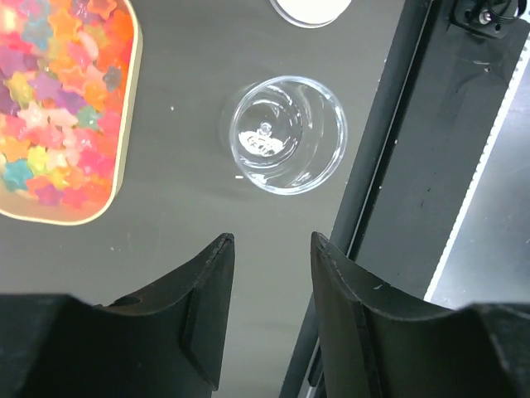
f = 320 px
(1) Which side of the fingers is the blue star at column 17, row 173 on, and how far over in mm?
Solution: left by 210
(2) How far should the end effector advance along its axis to be level with the blue star at column 17, row 173 in mm?
Solution: 104
